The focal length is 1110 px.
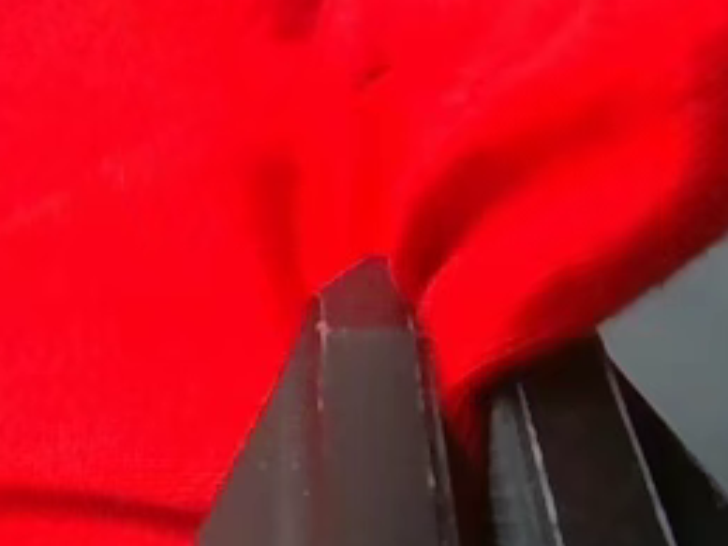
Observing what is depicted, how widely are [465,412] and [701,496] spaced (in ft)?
0.049

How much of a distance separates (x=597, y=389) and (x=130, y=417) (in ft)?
0.159

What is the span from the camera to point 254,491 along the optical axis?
0.224ft

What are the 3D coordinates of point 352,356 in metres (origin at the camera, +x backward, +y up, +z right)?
(-0.070, -0.005, -0.001)

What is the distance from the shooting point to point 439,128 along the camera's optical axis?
0.079 m

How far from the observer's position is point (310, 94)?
0.110 metres

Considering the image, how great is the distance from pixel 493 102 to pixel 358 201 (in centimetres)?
2.8

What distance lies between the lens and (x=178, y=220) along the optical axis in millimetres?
109

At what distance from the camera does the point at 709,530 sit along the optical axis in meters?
0.066

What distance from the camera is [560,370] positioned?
7.0 centimetres

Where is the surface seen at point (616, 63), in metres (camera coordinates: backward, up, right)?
(-0.068, 0.013, 0.015)

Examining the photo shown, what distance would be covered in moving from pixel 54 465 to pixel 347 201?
0.036 meters

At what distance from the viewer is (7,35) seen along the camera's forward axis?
120 millimetres

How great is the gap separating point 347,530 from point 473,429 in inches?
0.52

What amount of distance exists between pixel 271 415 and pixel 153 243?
0.042 m

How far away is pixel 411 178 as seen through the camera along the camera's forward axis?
77mm

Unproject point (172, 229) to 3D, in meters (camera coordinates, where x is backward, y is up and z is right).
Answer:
(-0.109, 0.004, -0.019)

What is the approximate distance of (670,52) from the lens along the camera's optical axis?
65 millimetres
